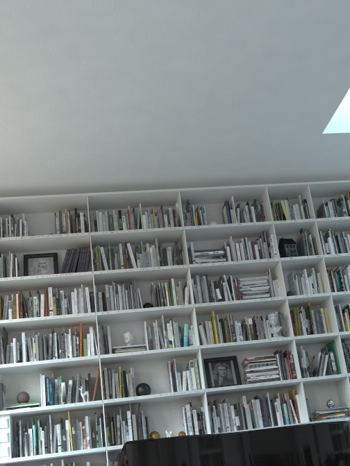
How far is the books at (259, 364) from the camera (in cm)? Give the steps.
Endpoints: (243, 366), (276, 362)
Physical span ≈ 29.1 cm
Span in the image = √((276 − 243)² + (366 − 362)²) = 33 px
Focal length ≈ 620 px
Distance = focal length × physical span ÷ span in the image = 620 × 29.1 ÷ 33 = 546.7 cm
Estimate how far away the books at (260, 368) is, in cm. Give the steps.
Endpoints: (244, 369), (277, 366)
Physical span ≈ 29.3 cm
Span in the image = √((277 − 244)² + (369 − 366)²) = 33 px
Distance = focal length × physical span ÷ span in the image = 620 × 29.3 ÷ 33 = 550.5 cm
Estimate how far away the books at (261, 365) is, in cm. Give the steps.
Endpoints: (243, 366), (276, 363)
Physical span ≈ 28.8 cm
Span in the image = √((276 − 243)² + (366 − 363)²) = 33 px
Distance = focal length × physical span ÷ span in the image = 620 × 28.8 ÷ 33 = 541.1 cm
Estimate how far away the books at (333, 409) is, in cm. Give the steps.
Endpoints: (315, 411), (348, 409)
Physical span ≈ 29.0 cm
Span in the image = √((348 − 315)² + (411 − 409)²) = 33 px
Distance = focal length × physical span ÷ span in the image = 620 × 29.0 ÷ 33 = 544.8 cm
